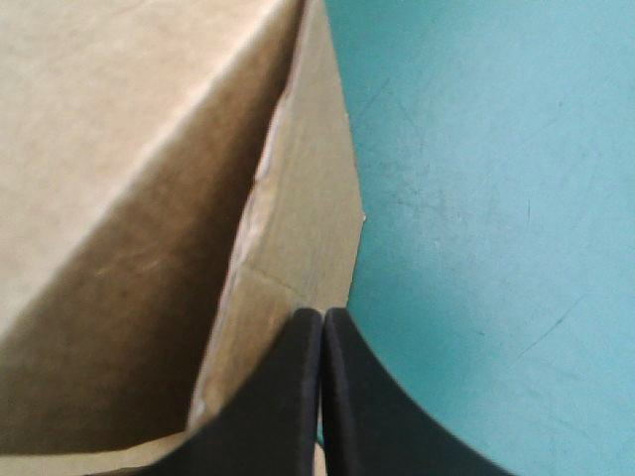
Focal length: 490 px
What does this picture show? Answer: A close-up of brown cardboard, seemingly part of an open box with a bent flap, on a teal surface, with a dark gripper tip at the bottom.
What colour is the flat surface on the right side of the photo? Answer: Teal blue-green
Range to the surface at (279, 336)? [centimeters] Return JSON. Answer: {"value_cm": 11.6}
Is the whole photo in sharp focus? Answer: No, the picture looks soft, and the dark shape at the bottom is especially blurry.
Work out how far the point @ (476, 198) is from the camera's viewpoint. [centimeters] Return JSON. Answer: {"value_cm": 24.9}
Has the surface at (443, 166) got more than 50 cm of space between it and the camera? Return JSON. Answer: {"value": false}
